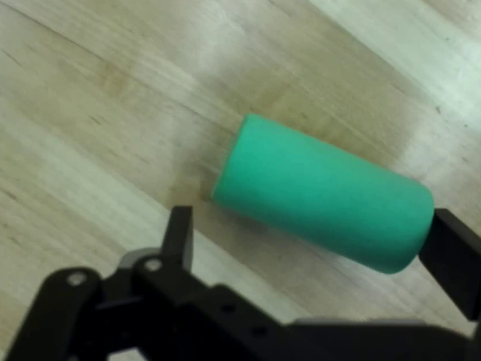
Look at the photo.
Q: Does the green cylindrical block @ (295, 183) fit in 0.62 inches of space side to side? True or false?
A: false
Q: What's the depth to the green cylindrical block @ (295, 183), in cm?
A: The camera is 14.6 centimetres from the green cylindrical block @ (295, 183).
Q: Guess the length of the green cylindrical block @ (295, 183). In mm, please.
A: Roughly 74 millimetres at its longest.
